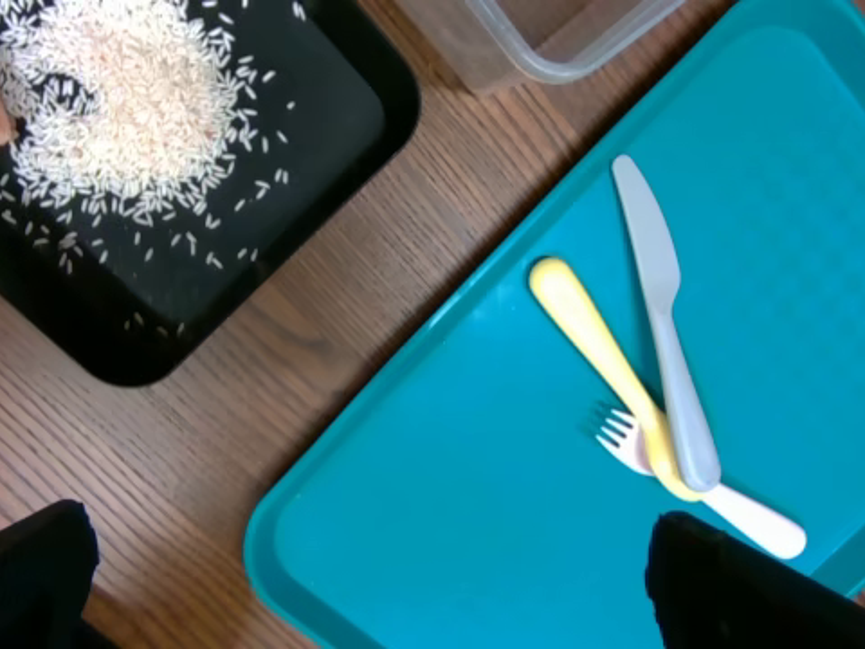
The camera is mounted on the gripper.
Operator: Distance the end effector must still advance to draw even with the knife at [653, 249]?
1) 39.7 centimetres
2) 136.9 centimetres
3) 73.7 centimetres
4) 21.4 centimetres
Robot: 4
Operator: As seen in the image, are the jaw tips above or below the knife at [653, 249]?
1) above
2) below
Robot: 2
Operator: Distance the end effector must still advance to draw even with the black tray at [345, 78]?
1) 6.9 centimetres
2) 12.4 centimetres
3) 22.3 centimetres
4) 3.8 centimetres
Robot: 3
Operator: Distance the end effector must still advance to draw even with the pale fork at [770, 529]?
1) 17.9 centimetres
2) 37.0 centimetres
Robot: 1
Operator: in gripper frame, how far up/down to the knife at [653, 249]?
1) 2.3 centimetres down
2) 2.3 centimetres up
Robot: 1
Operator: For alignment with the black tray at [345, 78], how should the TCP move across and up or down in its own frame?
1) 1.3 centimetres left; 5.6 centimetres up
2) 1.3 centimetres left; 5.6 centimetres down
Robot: 1
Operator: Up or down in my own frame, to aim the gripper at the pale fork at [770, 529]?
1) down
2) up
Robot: 1
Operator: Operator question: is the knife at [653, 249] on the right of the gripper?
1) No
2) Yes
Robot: 2
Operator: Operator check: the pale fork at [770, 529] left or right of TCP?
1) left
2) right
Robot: 2
